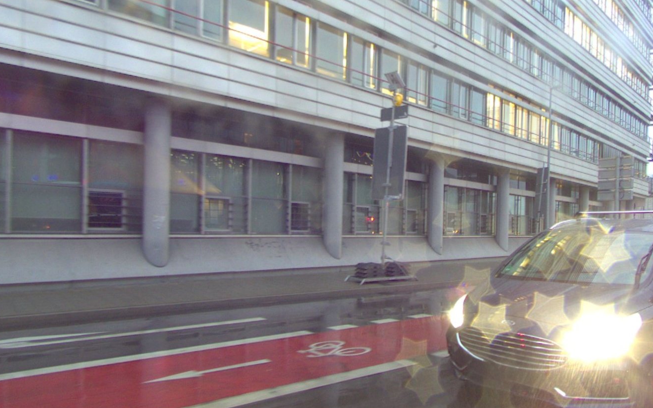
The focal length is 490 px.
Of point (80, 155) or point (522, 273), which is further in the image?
point (80, 155)

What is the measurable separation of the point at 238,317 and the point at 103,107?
20.1 ft

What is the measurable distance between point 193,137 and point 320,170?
4.84m

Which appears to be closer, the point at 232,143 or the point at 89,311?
the point at 89,311

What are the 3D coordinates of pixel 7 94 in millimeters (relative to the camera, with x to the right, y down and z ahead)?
(-6791, -2227, 10548)

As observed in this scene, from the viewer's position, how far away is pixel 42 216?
1096 cm

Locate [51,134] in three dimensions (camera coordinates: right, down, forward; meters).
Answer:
(-6.14, -1.48, 11.07)

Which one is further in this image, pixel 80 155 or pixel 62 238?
pixel 80 155

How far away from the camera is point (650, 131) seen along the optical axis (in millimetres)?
46986

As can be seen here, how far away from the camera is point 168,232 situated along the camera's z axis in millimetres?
12068

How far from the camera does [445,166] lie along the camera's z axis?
796 inches

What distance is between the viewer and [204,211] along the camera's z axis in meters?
13.4

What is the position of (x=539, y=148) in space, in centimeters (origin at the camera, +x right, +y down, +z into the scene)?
(1107, -276, 2585)

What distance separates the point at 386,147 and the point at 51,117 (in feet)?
27.9

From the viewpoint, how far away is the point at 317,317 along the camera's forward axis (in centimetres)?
1544

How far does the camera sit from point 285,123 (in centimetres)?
1515

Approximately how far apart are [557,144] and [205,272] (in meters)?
22.9

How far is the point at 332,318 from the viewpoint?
50.9 feet

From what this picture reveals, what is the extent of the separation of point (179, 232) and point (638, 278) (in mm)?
10867

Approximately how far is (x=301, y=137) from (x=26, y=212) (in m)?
8.09

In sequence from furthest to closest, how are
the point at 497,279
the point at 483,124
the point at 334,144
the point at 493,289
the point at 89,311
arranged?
the point at 483,124 → the point at 334,144 → the point at 89,311 → the point at 497,279 → the point at 493,289

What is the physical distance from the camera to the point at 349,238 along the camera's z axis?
16961 mm

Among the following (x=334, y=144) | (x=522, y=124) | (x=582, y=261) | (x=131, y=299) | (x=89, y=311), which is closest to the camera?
(x=582, y=261)
